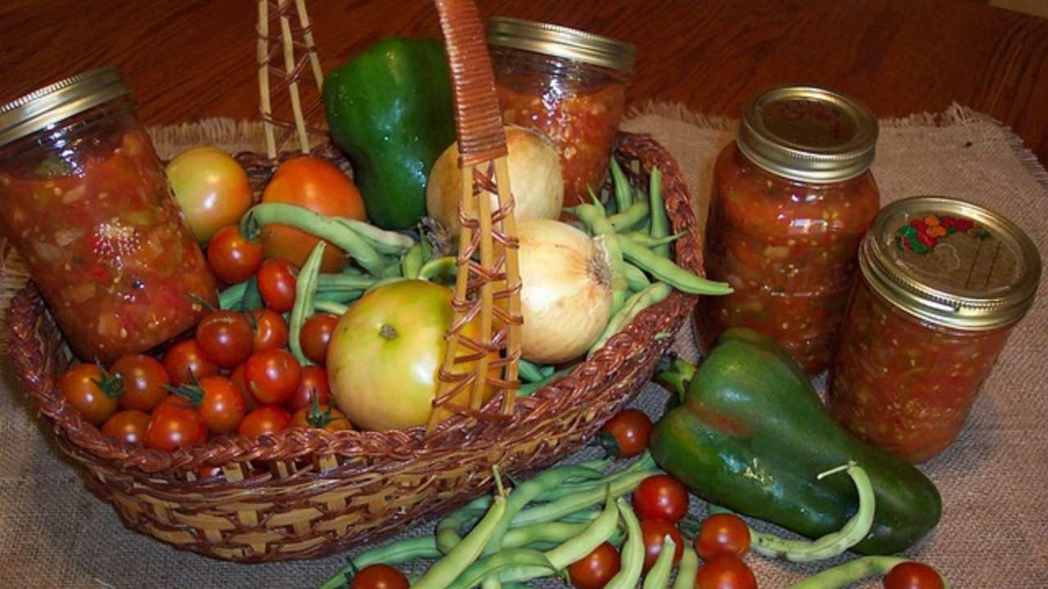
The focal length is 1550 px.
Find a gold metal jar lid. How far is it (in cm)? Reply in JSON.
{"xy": [950, 263], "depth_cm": 73.3}
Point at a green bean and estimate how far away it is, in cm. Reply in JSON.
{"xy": [313, 228], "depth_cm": 76.2}
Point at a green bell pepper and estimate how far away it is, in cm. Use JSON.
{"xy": [784, 451], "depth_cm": 74.3}
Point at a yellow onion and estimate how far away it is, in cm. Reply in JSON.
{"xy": [561, 290], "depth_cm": 70.9}
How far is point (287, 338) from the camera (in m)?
0.75
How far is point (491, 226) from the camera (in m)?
0.61
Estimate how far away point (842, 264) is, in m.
0.78
